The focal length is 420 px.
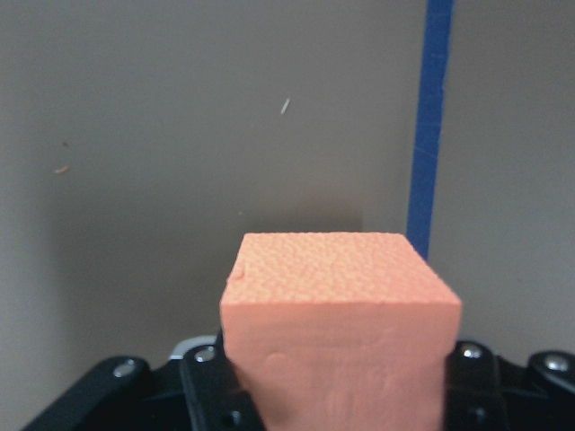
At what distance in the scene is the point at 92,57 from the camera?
0.503 ft

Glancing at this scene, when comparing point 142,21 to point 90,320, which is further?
point 90,320

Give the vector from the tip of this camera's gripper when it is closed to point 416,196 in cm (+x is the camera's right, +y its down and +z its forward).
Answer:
(3.7, -4.6, 1.0)

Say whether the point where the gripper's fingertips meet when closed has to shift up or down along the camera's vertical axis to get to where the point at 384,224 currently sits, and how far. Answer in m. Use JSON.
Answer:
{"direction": "up", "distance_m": 0.034}

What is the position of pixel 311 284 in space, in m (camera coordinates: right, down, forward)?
(0.004, 0.019, 0.112)

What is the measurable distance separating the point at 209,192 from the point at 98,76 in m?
0.059

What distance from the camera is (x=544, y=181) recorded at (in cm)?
17.0

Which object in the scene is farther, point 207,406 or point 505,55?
point 505,55

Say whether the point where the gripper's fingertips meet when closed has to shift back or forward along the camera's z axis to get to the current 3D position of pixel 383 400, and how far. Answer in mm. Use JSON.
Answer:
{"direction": "back", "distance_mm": 48}

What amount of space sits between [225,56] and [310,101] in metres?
0.035

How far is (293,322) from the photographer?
0.341ft

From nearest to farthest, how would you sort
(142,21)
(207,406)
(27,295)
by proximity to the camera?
1. (207,406)
2. (142,21)
3. (27,295)

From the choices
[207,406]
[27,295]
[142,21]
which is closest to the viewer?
[207,406]

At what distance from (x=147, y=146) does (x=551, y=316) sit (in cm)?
18.5

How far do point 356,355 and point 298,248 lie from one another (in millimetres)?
45

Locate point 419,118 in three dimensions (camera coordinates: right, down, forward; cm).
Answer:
(4.8, -3.7, 16.2)

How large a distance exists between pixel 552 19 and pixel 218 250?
0.155m

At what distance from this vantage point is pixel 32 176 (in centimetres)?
16.3

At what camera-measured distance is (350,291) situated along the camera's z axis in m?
0.108

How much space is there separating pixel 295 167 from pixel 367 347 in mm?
81

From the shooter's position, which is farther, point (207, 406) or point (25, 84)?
point (25, 84)

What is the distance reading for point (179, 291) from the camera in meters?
0.176

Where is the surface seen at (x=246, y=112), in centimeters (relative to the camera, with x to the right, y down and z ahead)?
(-1.8, -3.9, 16.0)

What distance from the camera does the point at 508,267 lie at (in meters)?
0.178

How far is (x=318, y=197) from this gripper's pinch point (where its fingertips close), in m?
0.046

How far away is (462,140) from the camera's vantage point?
165 mm

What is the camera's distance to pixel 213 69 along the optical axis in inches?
6.13
